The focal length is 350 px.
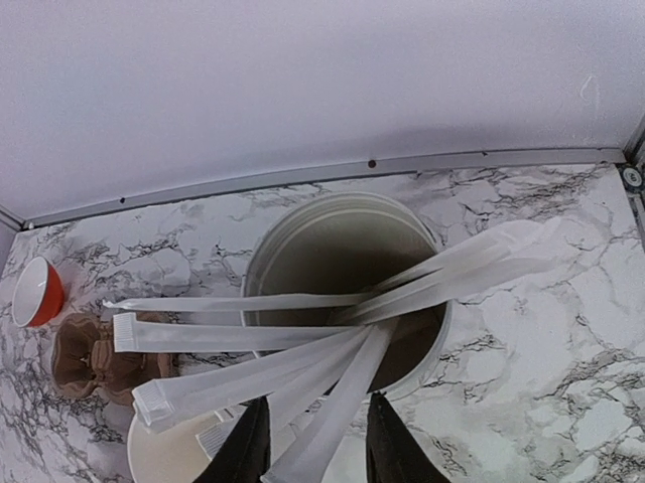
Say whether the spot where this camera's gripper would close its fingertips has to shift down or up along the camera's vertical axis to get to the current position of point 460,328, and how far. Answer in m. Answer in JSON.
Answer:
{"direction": "down", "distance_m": 0.025}

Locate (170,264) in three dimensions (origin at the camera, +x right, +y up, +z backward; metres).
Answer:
(-0.177, -0.031, -0.404)

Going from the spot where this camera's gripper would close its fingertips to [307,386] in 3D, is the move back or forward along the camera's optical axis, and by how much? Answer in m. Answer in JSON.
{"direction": "forward", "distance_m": 0.048}

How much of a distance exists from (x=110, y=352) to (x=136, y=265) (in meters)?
0.14

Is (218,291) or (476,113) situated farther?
(218,291)

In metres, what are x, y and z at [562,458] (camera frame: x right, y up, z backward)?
(0.201, -0.177, -0.191)

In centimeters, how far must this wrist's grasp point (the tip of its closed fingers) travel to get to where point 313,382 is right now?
5.2

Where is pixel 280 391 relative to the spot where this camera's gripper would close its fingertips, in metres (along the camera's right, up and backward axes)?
(-0.015, -0.012, -0.042)

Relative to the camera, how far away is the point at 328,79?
0.30m

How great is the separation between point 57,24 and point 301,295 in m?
0.35

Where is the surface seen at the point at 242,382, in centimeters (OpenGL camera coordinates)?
(-2.9, -5.8, -12.9)

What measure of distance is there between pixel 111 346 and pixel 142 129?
25.8 cm

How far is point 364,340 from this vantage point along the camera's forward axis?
179 millimetres

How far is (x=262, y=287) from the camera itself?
7.43 inches

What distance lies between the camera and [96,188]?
50.6 centimetres

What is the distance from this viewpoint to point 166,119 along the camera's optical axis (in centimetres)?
36.0

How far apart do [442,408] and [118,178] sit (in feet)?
1.71

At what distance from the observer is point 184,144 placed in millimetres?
399

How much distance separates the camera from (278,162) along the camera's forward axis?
417mm

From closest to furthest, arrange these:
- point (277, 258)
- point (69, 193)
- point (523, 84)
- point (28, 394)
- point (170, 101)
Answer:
point (277, 258), point (523, 84), point (170, 101), point (28, 394), point (69, 193)

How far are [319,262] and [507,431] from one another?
0.21 m

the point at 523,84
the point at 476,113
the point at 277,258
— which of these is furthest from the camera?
the point at 476,113

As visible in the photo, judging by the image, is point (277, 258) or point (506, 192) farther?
point (506, 192)

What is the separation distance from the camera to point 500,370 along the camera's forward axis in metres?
0.24

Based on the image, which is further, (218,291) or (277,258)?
(218,291)

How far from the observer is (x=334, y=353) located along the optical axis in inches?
6.49

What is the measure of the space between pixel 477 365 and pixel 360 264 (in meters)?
0.14
